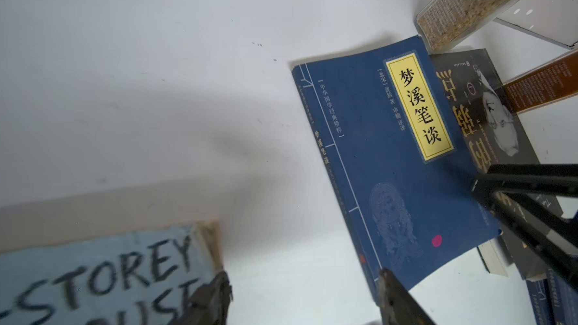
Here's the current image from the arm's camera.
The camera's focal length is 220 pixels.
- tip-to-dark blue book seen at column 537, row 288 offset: Right 24.2 centimetres, then down 12.6 centimetres, then forward 7.9 centimetres
